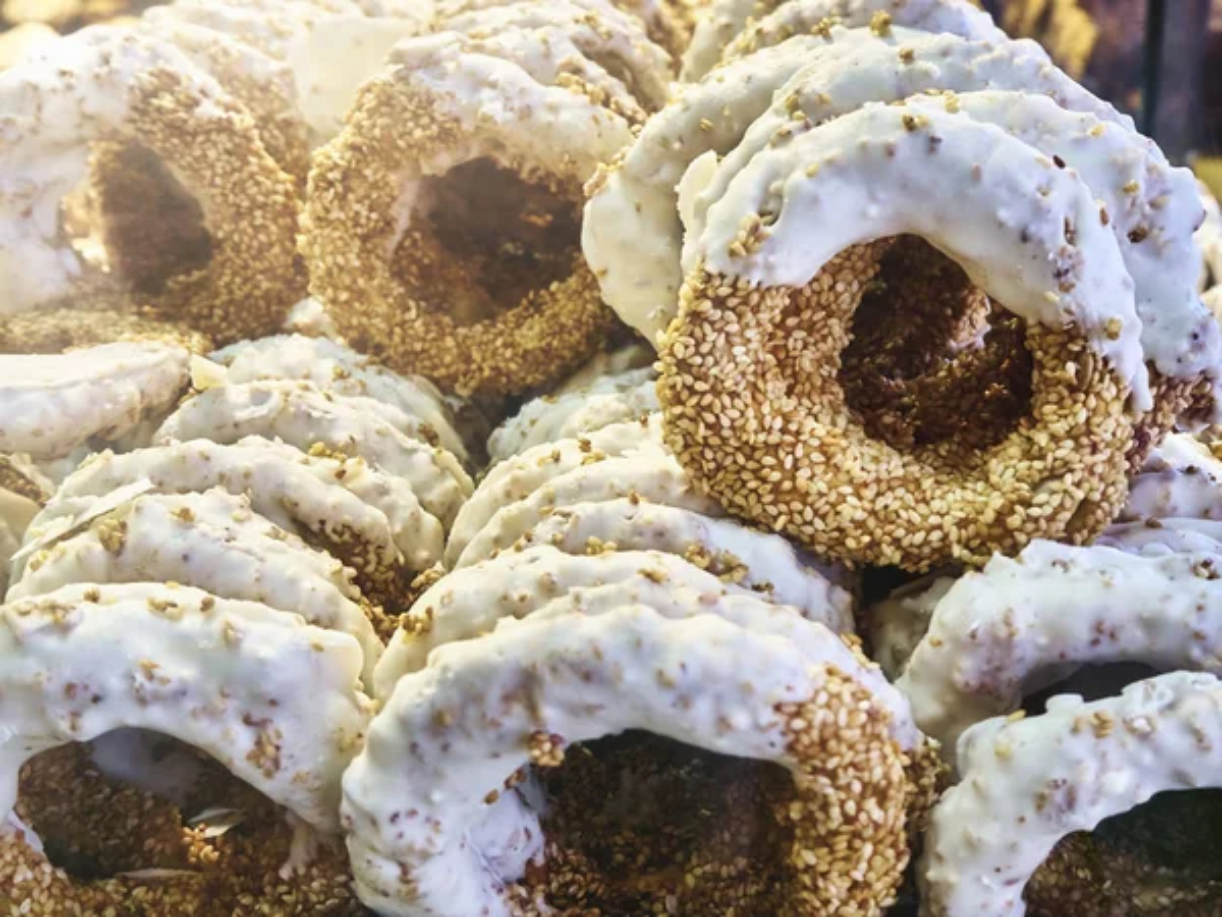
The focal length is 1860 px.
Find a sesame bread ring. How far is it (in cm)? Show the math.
Position in the image: (730, 119)
Endpoints: (583, 233), (1027, 41)
Size in the image = sqrt((1027 - 583)**2 + (233 - 41)**2) = 484 px
Real size ~ 8.8 cm
Distance = focal length * real size / size in the image = 1860 * 8.8 / 484 = 33.8 cm
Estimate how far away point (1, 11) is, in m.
0.432
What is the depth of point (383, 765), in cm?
28.7
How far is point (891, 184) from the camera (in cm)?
29.4
